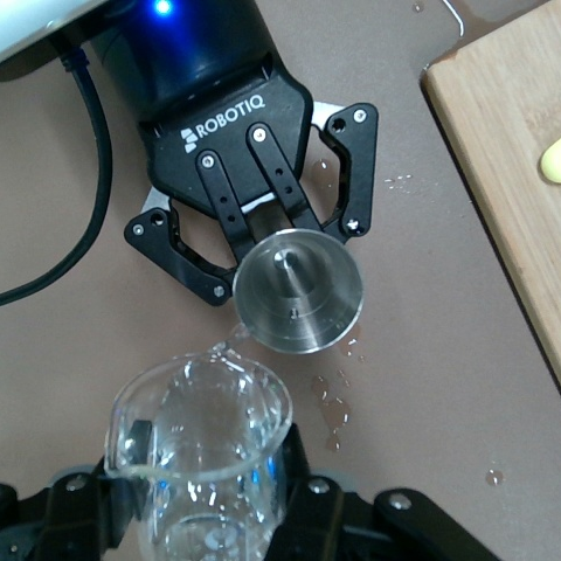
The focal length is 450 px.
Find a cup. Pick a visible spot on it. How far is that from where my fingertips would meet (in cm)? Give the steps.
Where the fingertips would meet: pixel (213, 447), depth ≈ 16.4 cm
Cup: pixel (200, 423), depth ≈ 15.7 cm
Forward = object depth - fingertip depth = 15.7 - 16.4 = -0.7 cm
Right of the fingertips ≈ -0.4 cm
Down from the fingertips ≈ -1.1 cm
Straight-line distance = sqrt(forward^2 + right^2 + down^2) = sqrt((-0.7)^2 + (-0.4)^2 + (-1.1)^2) = 1.4 cm
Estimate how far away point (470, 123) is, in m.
0.25
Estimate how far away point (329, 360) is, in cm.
29.7
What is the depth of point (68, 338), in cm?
32.5
